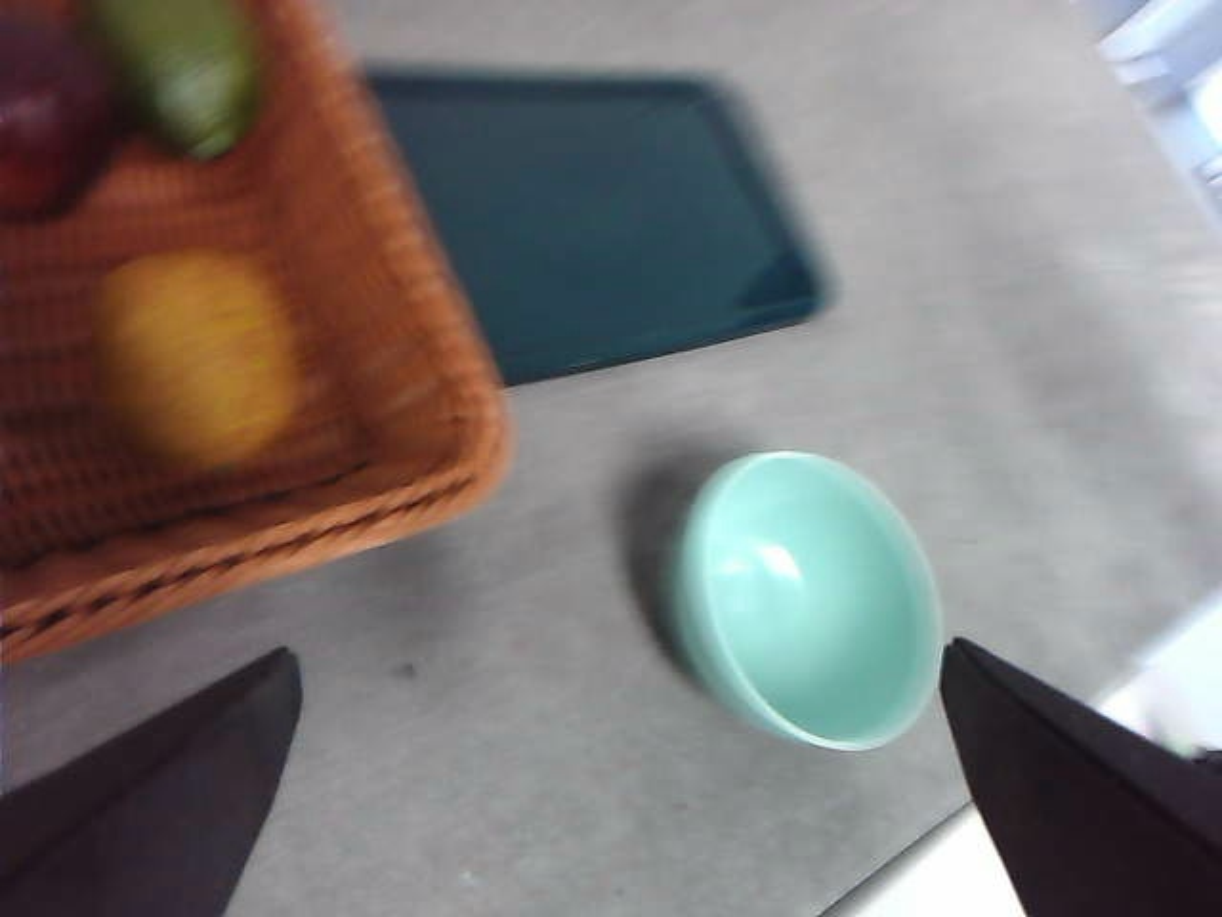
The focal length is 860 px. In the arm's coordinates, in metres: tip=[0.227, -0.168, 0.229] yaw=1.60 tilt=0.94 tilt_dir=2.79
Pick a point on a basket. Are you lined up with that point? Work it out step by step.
Basket: at (117, 539)
Where the gripper would land if it went straight down: (346, 812)
Offset right in the image ≈ -0.084 m
Offset up in the image ≈ 0.074 m
Image right, in the arm's axes = (cos(yaw), sin(yaw)) = (cos(1.60), sin(1.60)) = (-0.029, 1.000)
Image up, in the arm's axes = (-sin(yaw), cos(yaw)) = (-1.000, -0.029)
Move = offset right × image right + offset up × image up = -0.084 × (-0.029, 1.000) + 0.074 × (-1.000, -0.029) = (-0.072, -0.086) m
Target = tip + move = (0.227, -0.168) + (-0.072, -0.086) = (0.155, -0.254) m
Distance to move = √((-0.072)² + (-0.086)²) = 0.112 m
Lined up (within 0.02 m)? 0.112 ≥ 0.02, so no
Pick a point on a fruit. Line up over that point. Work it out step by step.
Fruit: at (193, 335)
Where the gripper would land if it went straight down: (346, 812)
Offset right in the image ≈ -0.075 m
Offset up in the image ≈ 0.123 m
Image right, in the arm's axes = (cos(yaw), sin(yaw)) = (cos(1.60), sin(1.60)) = (-0.029, 1.000)
Image up, in the arm's axes = (-sin(yaw), cos(yaw)) = (-1.000, -0.029)
Move = offset right × image right + offset up × image up = -0.075 × (-0.029, 1.000) + 0.123 × (-1.000, -0.029) = (-0.121, -0.079) m
Target = tip + move = (0.227, -0.168) + (-0.121, -0.079) = (0.106, -0.247) m
Distance to move = √((-0.121)² + (-0.079)²) = 0.145 m
Lined up already (within 0.02 m)? 0.145 ≥ 0.02, so no
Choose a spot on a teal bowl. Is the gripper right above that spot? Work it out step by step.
Teal bowl: at (804, 602)
Where the gripper would land if it went straight down: (346, 812)
Offset right in the image ≈ 0.191 m
Offset up in the image ≈ 0.095 m
Image right, in the arm's axes = (cos(yaw), sin(yaw)) = (cos(1.60), sin(1.60)) = (-0.029, 1.000)
Image up, in the arm's axes = (-sin(yaw), cos(yaw)) = (-1.000, -0.029)
Move = offset right × image right + offset up × image up = 0.191 × (-0.029, 1.000) + 0.095 × (-1.000, -0.029) = (-0.101, 0.188) m
Target = tip + move = (0.227, -0.168) + (-0.101, 0.188) = (0.126, 0.020) m
Distance to move = √((-0.101)² + 0.188²) = 0.213 m
Lined up (within 0.02 m)? 0.213 ≥ 0.02, so no
